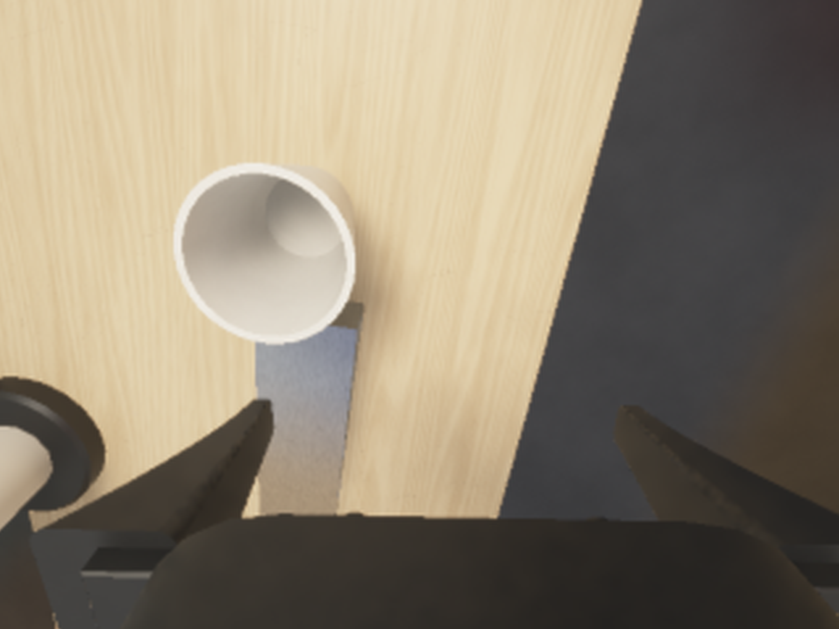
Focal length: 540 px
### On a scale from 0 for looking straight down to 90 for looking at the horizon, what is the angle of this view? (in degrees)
21

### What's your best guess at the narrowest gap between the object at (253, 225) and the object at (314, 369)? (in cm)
1.4

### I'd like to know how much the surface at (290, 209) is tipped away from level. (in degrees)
0

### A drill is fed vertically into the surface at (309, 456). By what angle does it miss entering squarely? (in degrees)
11

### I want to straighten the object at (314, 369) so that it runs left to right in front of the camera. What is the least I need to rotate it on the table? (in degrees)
80

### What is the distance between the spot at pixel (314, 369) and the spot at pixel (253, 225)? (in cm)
7.6

